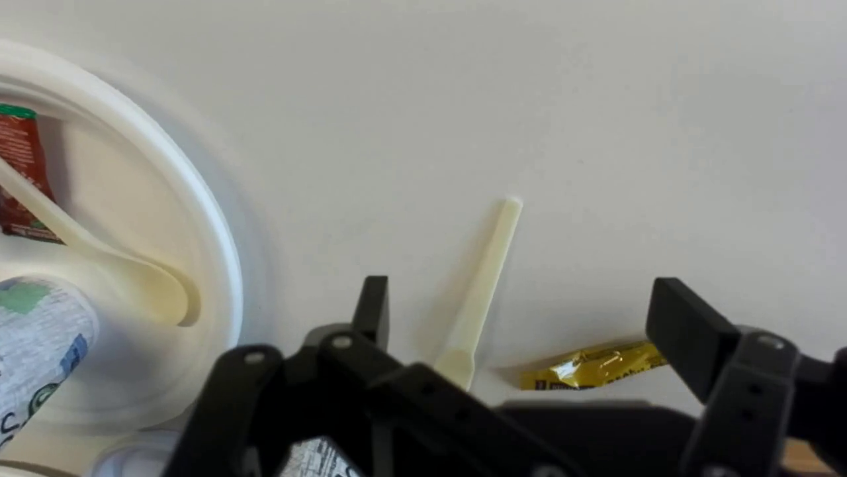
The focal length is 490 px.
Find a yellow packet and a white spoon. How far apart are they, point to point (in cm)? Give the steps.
Yellow packet: at (596, 365), depth ≈ 27.6 cm
White spoon: at (143, 281), depth ≈ 27.0 cm
Gap in the image plane ≈ 25.8 cm
Depth gap = 27.6 − 27.0 = 0.6 cm
Distance = √(gap in the image plane² + depth gap²) = √(25.8² + 0.6²) = 25.8 cm
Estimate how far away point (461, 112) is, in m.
0.234
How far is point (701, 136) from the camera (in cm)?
23.4
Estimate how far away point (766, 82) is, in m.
0.223
